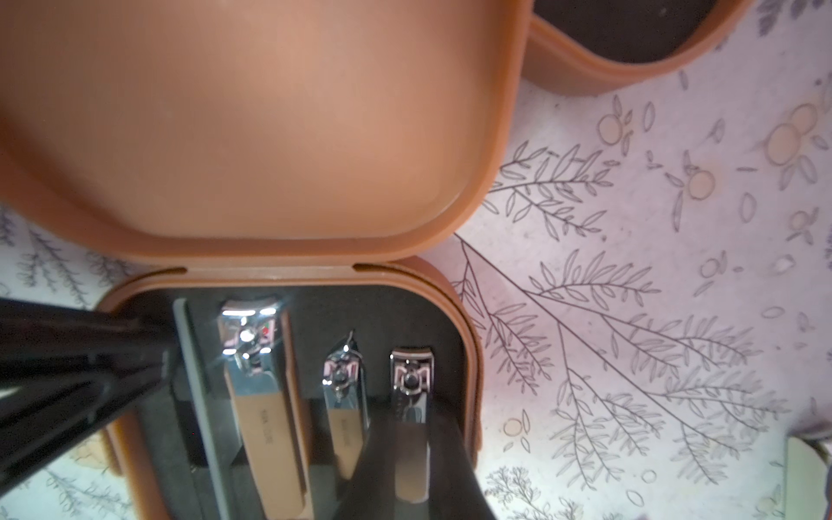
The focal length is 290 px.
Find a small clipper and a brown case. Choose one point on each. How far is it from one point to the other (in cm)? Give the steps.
Small clipper: at (345, 392), depth ≈ 9.2 cm
Brown case: at (247, 143), depth ≈ 6.9 cm
Gap across the image ≈ 6.7 cm
Depth gap = 9.2 − 6.9 = 2.3 cm
Total distance = √(gap across the image² + depth gap²) = √(6.7² + 2.3²) = 7.1 cm
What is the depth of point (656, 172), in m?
0.09
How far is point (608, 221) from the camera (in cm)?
9.0
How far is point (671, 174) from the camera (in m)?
0.09
